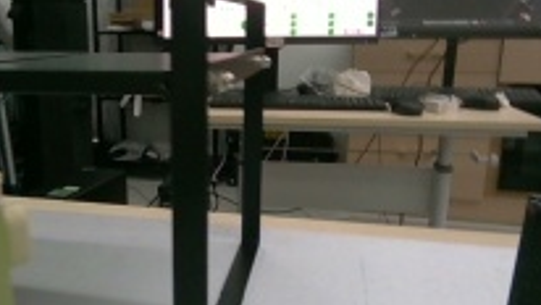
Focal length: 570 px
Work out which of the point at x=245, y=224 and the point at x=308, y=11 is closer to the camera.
The point at x=245, y=224 is closest.

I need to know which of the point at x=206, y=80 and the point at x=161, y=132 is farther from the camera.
It would be the point at x=161, y=132.

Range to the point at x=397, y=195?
Approximately 1.83 m.

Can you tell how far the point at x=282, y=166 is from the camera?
1.84 m from the camera.

